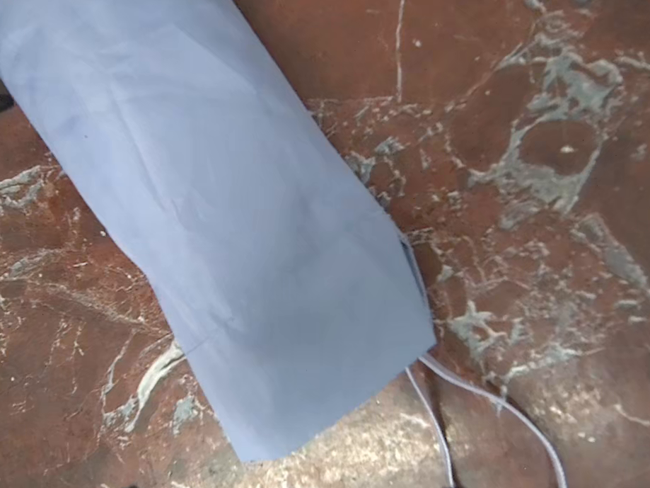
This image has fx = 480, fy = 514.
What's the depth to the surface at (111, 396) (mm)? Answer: Around 186 mm.
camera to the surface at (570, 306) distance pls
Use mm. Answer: Around 153 mm.
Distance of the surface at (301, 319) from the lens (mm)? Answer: Around 137 mm.
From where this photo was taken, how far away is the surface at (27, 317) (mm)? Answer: Around 191 mm.
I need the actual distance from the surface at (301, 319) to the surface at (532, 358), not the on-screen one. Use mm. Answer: Around 76 mm.
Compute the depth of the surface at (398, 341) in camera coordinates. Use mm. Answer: Around 135 mm.
